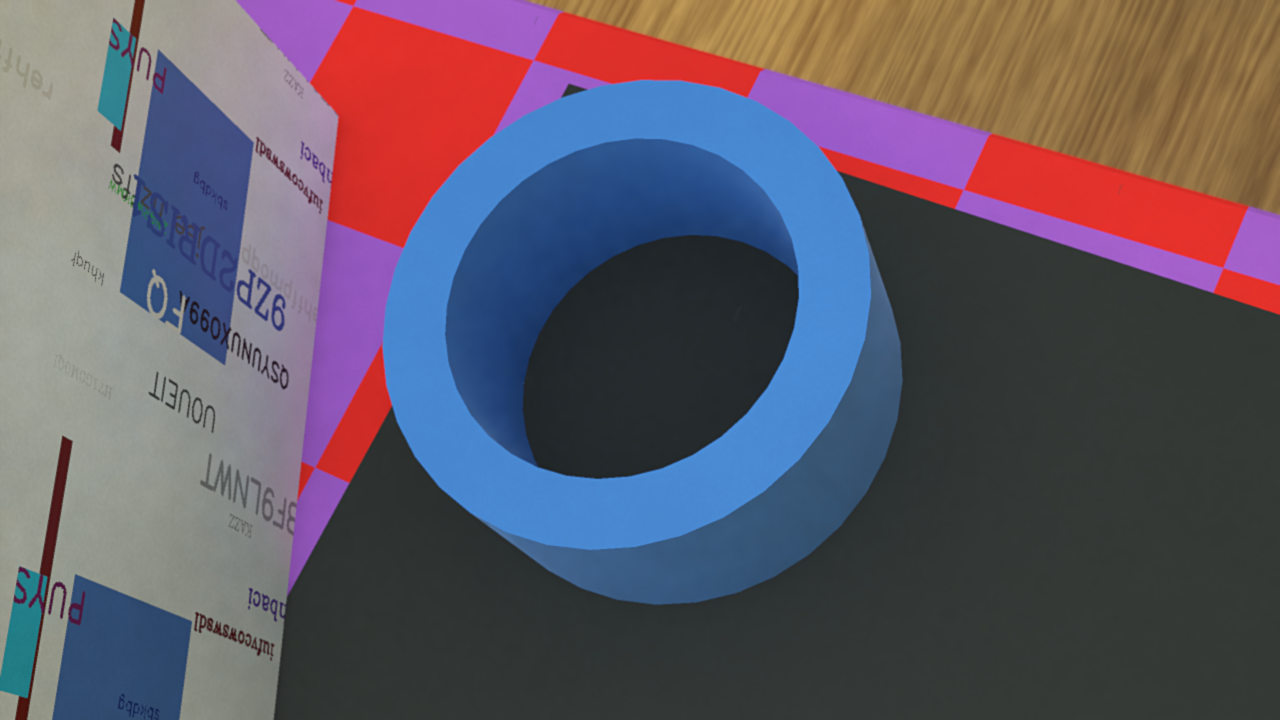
Q: How much jaw opening does the roll of tape require?
A: 0.114 metres.
